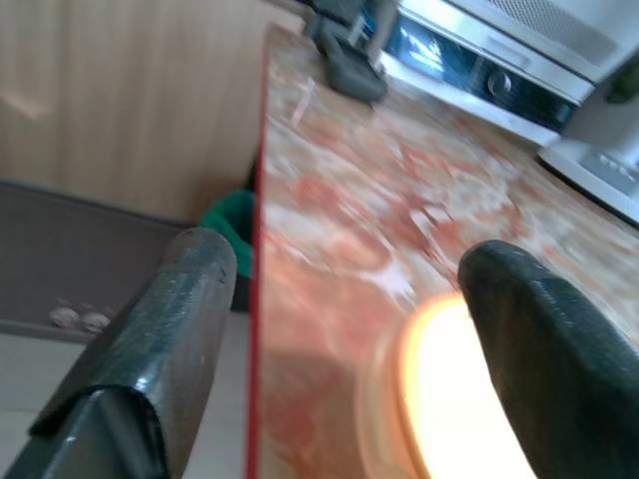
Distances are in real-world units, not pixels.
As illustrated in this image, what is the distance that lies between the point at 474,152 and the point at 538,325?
599 millimetres

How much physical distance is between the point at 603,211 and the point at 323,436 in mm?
719

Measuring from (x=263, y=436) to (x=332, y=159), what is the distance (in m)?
0.27

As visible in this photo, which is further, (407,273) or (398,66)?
(398,66)

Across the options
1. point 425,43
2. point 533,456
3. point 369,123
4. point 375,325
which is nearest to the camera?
point 533,456

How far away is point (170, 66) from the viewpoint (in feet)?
3.02

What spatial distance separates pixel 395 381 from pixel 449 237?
0.820 ft

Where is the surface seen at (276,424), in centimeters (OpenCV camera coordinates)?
(-2.1, 7.7, 16.7)

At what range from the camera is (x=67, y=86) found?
3.022 feet

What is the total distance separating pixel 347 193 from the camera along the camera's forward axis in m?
0.35

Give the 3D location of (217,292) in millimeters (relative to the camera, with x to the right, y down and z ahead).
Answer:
(-21, 11, 80)

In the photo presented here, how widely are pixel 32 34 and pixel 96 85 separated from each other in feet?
0.47

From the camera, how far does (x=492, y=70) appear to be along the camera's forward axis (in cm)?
90.8

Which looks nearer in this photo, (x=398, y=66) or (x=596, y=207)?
(x=596, y=207)

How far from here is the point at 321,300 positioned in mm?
232

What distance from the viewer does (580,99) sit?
3.342 ft

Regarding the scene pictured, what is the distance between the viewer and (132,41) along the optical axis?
880 millimetres

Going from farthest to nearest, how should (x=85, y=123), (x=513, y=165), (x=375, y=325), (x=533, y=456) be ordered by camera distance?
(x=85, y=123) > (x=513, y=165) > (x=375, y=325) > (x=533, y=456)

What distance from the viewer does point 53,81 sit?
91.0cm

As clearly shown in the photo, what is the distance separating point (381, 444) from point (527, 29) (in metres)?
0.99

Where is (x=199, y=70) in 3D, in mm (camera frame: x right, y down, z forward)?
(-294, -390, 933)

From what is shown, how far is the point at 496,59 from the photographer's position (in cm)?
90.3

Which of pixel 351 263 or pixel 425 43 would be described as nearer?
pixel 351 263
